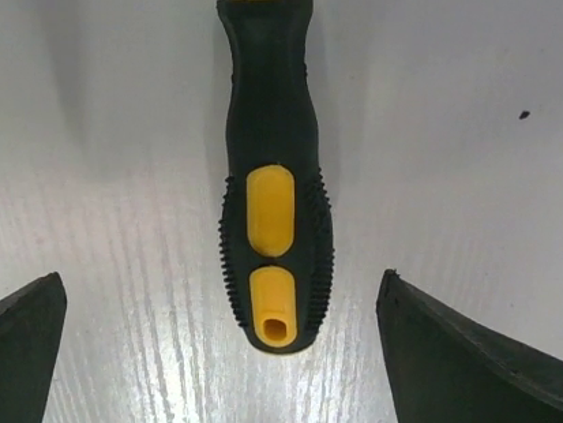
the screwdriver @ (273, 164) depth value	14 cm.
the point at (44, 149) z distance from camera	16 cm.
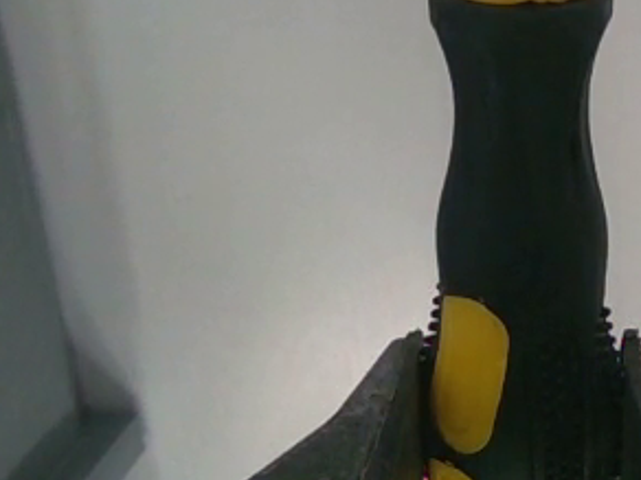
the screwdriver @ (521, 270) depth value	11 cm.
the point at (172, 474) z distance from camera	39 cm.
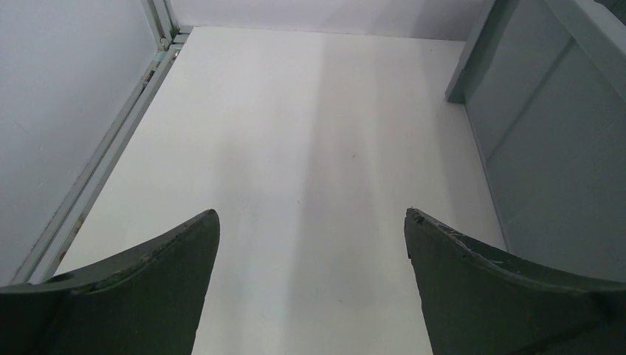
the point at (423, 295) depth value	13 cm.
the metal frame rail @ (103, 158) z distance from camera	36 cm.
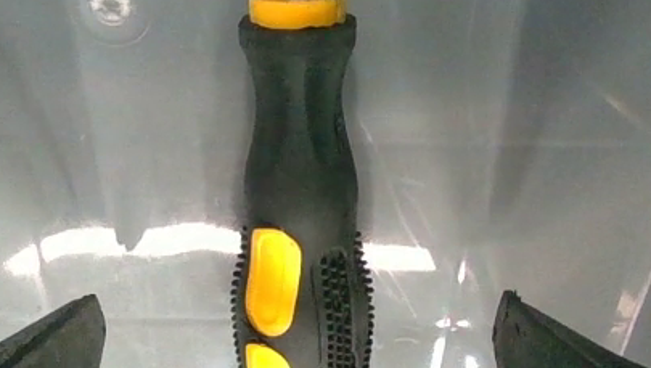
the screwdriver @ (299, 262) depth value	13 cm.
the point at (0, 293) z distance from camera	17 cm.
